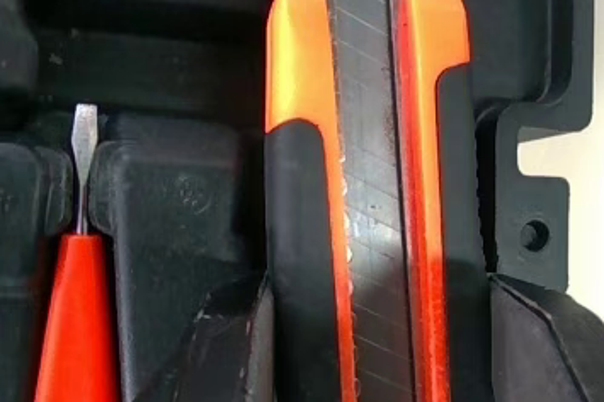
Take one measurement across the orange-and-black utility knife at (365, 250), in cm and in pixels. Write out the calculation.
True size: about 3.2 cm
Edges: (269, 250), (480, 250)
Size in pixels = 480 - 269 = 211 px
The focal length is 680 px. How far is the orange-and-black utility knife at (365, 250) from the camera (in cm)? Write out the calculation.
Depth = focal length * true size / size in pixels = 680 * 3.2 / 211 = 10.3 cm
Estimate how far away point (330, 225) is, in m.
0.097
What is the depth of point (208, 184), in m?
0.091
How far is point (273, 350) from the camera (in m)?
0.094
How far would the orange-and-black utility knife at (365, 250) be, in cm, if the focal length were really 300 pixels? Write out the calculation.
Depth = focal length * true size / size in pixels = 300 * 3.2 / 211 = 4.5 cm
